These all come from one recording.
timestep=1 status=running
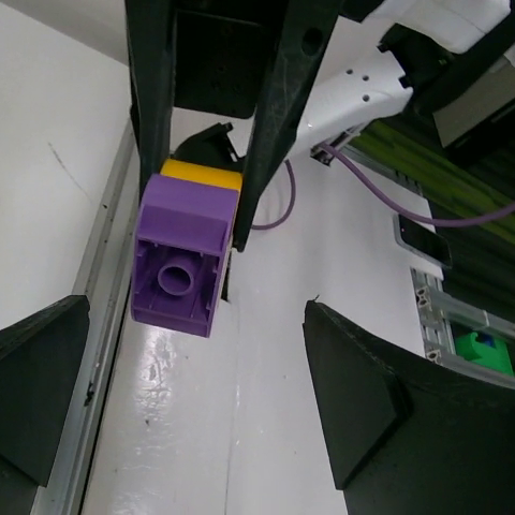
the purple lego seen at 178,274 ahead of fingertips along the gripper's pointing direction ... 15 millimetres.
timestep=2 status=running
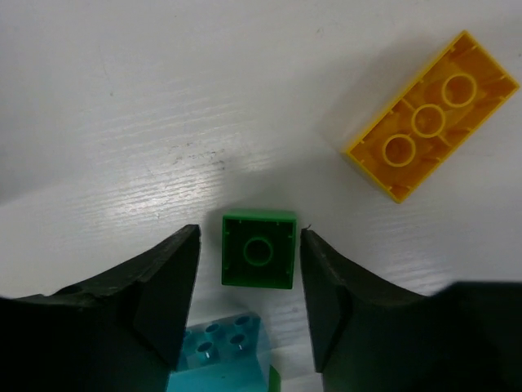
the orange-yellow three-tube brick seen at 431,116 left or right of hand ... Right.
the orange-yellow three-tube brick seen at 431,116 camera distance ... 128 millimetres.
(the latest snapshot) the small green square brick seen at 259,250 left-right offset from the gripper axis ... Right by 6 millimetres.
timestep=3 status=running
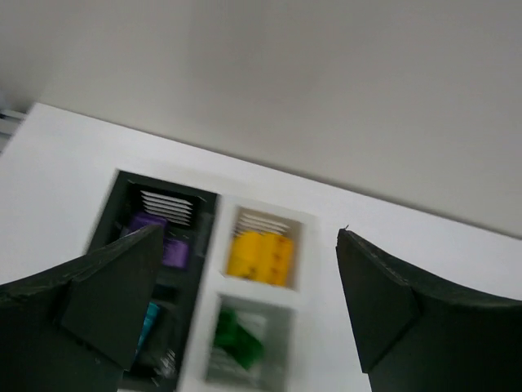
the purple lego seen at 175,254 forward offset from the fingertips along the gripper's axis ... 112 millimetres.
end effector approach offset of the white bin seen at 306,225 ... 116 millimetres.
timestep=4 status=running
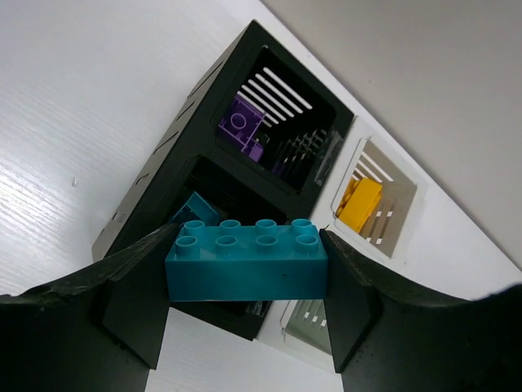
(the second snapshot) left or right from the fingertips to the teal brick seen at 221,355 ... Left.
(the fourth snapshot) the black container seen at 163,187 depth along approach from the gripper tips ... 39 millimetres.
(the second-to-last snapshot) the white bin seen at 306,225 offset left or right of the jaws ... Right by 54 millimetres.
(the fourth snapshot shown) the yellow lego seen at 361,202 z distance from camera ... 296 millimetres.
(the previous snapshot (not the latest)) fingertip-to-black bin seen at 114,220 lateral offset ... Left by 132 millimetres.
